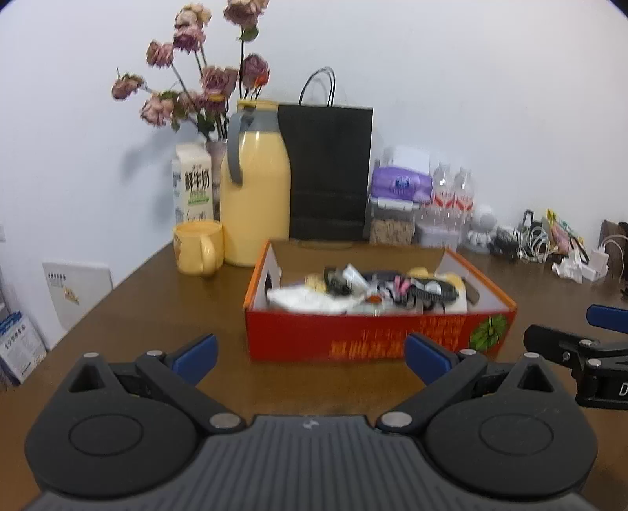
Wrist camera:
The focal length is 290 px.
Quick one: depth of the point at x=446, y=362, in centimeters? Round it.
The point at x=446, y=362 sits 10cm from the camera.

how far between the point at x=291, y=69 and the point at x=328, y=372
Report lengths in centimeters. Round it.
The point at x=328, y=372 lies at a distance from the point at x=291, y=69 of about 70cm.

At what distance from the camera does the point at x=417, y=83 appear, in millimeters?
Relative to the camera, the point at x=417, y=83 sits at a depth of 633mm.

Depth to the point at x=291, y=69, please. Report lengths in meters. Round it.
The z-distance from the camera to the point at x=291, y=69 is 0.63m.

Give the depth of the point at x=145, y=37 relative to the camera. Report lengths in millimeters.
The distance between the lens and the point at x=145, y=37 is 570mm.

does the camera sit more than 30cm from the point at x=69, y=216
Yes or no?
Yes

